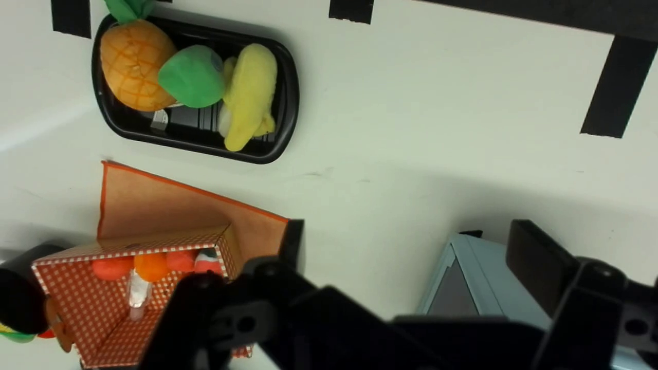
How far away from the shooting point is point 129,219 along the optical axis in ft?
1.849

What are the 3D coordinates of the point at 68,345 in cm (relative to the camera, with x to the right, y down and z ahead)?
(-35.8, 21.7, 51.4)

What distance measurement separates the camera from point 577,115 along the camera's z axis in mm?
457

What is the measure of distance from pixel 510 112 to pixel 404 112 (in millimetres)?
128

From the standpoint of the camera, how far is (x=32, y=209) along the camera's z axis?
22.59 inches

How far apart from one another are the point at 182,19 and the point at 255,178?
216 mm

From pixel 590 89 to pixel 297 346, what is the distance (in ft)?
1.619

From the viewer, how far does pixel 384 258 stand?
554mm

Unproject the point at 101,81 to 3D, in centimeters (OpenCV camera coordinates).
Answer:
(-28.7, -13.1, 47.1)

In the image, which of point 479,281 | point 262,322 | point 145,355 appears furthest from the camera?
point 479,281

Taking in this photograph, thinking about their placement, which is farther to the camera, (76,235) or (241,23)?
(76,235)

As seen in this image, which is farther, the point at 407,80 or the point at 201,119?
the point at 201,119

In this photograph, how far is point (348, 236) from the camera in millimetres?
545

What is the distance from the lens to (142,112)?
1.647 ft

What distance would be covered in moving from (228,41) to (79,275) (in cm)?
39.7

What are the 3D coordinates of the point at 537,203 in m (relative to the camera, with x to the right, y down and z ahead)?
(0.275, 0.023, 0.503)

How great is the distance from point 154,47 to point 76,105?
184mm

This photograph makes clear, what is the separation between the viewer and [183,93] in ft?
1.320

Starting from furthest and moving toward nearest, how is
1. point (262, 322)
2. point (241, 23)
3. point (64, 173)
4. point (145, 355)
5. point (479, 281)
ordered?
point (64, 173), point (241, 23), point (479, 281), point (262, 322), point (145, 355)

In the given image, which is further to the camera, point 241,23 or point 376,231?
point 376,231

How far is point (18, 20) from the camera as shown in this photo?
472mm

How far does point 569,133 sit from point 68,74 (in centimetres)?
64.3

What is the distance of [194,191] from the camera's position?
0.537 metres
